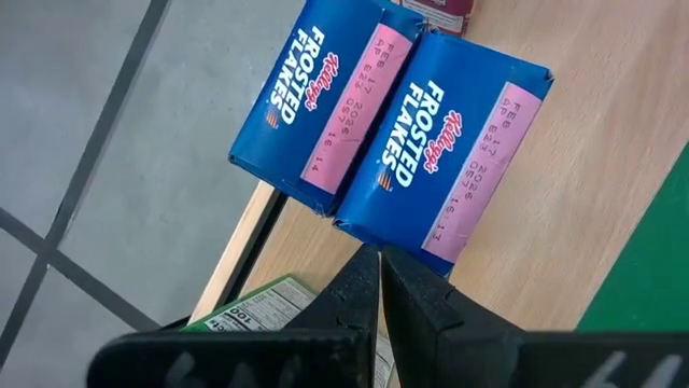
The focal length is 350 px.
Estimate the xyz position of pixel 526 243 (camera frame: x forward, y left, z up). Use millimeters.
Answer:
(209, -108, -28)

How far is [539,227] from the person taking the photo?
0.682ft

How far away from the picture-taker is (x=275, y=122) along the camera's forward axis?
11.3 cm

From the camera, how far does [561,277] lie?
0.20 metres

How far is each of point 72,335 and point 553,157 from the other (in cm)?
174.4

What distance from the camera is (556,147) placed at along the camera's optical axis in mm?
207

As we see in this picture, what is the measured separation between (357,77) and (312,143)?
0.03 m

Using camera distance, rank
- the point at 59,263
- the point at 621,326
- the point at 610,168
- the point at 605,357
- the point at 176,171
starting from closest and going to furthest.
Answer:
the point at 605,357
the point at 610,168
the point at 621,326
the point at 176,171
the point at 59,263

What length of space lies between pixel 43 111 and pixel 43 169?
235 mm

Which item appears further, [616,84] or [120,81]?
[120,81]

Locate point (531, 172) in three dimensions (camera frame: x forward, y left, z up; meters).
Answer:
(0.210, -0.111, 0.015)

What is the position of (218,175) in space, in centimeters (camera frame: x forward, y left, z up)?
(121.4, 45.2, 7.7)

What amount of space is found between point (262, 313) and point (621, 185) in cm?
21.2

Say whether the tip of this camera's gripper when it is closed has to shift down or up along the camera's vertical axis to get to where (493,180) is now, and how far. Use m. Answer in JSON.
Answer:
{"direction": "up", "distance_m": 0.024}

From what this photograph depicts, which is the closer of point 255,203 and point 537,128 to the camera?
point 537,128

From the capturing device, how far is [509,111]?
97 millimetres

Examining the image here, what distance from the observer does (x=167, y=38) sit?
1266mm

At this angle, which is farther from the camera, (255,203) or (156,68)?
(156,68)

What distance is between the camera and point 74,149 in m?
1.35

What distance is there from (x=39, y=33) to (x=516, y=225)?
1926 mm

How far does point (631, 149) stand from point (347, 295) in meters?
0.21

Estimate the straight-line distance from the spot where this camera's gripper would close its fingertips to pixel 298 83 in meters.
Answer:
0.06

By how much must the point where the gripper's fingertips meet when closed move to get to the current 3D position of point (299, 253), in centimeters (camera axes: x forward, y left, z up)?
(12.9, 4.3, -1.9)

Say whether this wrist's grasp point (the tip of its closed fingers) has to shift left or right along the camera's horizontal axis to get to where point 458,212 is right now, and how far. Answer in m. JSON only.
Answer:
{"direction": "right", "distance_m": 0.021}

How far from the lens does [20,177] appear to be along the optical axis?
1412 mm

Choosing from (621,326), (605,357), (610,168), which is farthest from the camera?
(621,326)

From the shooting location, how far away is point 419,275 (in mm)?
81
